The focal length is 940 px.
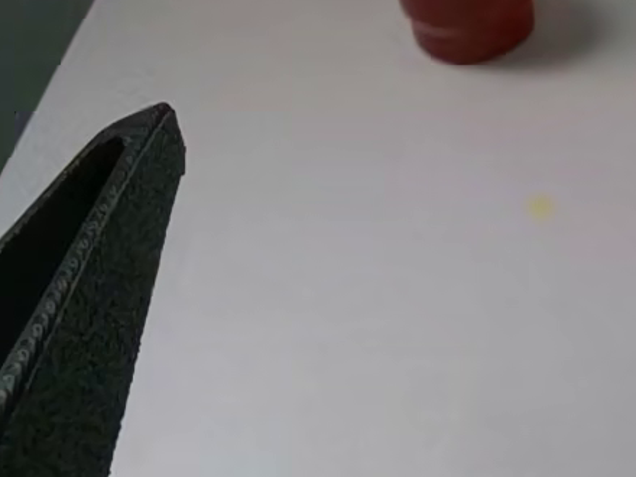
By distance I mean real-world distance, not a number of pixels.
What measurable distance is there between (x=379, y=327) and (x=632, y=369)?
0.342ft

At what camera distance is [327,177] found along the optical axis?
0.462 meters

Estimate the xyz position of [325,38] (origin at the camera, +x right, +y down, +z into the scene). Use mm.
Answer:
(6, -117, 545)

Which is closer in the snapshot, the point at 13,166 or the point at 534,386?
the point at 534,386

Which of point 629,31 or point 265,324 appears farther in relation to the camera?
point 629,31

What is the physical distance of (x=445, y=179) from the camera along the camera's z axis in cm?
43.9

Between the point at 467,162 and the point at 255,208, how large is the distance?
10.5 cm

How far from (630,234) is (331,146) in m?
0.162

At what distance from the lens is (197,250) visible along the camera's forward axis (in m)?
0.450

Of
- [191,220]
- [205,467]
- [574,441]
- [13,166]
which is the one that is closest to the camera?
[574,441]

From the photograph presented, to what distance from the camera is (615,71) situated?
1.517ft

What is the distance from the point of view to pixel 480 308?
0.383 metres

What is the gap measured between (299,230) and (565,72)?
6.39 inches

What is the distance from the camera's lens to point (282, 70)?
535mm

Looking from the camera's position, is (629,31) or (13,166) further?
(13,166)

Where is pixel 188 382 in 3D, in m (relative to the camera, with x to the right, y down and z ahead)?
(-0.051, 0.058, 0.400)

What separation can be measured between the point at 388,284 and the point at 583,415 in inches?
4.14

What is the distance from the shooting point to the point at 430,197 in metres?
0.434

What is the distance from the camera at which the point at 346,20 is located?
553 mm

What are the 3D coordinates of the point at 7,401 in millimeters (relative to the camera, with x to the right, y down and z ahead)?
(-25, 13, 84)

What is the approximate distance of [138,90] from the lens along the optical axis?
21.84 inches

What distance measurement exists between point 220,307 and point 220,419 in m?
0.057

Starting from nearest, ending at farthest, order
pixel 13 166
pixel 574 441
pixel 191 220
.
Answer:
pixel 574 441 → pixel 191 220 → pixel 13 166
